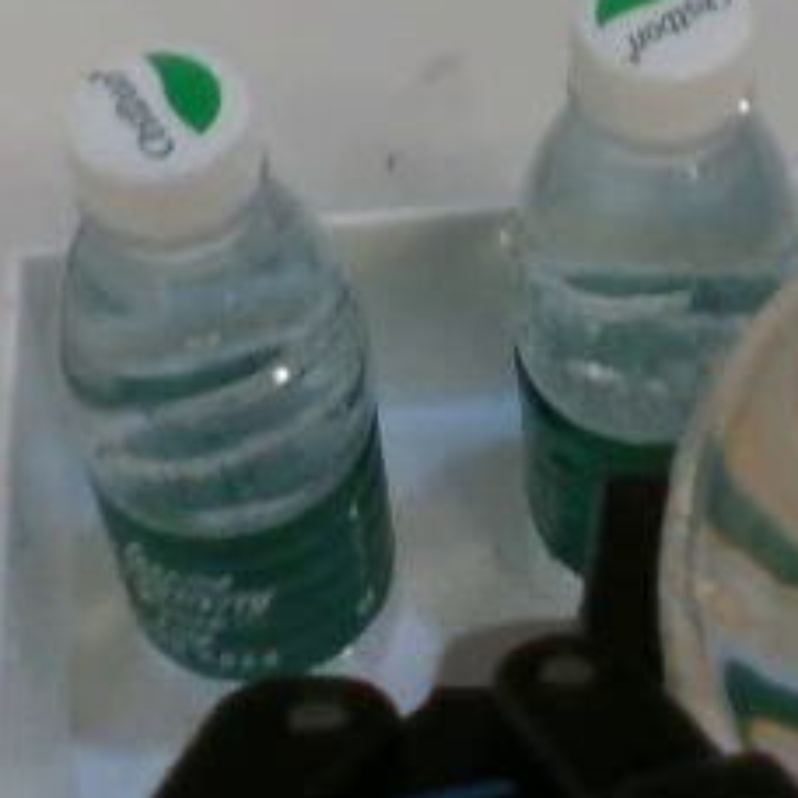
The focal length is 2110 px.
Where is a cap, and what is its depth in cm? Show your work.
Pixel: (162, 138)
Opposite edges: (140, 54), (187, 241)
Size in pixels = sqrt((187 - 140)^2 + (241 - 54)^2) = 193 px
True size ≈ 3.3 cm
Depth = focal length * true size / size in pixels = 2110 * 3.3 / 193 = 36.1 cm
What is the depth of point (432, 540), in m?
0.518
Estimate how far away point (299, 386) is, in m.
0.391
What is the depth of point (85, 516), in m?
0.511
